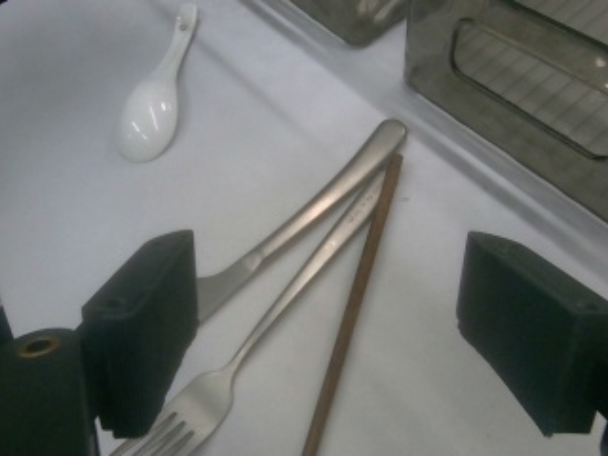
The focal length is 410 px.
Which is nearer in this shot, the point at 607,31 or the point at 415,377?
the point at 415,377

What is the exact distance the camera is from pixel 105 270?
0.732 ft

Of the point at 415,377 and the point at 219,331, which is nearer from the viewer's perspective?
the point at 415,377

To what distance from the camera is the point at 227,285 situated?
20.4cm

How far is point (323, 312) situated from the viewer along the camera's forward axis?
194 millimetres

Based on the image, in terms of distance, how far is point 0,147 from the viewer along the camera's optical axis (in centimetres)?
27.9

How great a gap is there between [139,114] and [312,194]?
0.12 m

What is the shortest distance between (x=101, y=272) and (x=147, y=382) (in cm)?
17.7

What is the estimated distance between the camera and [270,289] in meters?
0.20

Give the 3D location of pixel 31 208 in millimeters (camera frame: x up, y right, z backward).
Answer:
(12, -171, -252)

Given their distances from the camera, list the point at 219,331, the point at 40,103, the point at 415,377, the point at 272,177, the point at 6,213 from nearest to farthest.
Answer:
the point at 415,377, the point at 219,331, the point at 272,177, the point at 6,213, the point at 40,103

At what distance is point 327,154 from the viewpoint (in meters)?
0.23

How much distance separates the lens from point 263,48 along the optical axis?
0.918 feet

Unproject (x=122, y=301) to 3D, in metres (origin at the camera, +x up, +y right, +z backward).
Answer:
(-0.012, -0.030, -0.067)

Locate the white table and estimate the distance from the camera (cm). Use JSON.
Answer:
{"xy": [31, 190], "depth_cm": 25.8}

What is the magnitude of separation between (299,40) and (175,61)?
0.09 m

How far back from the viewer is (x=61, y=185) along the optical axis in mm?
255
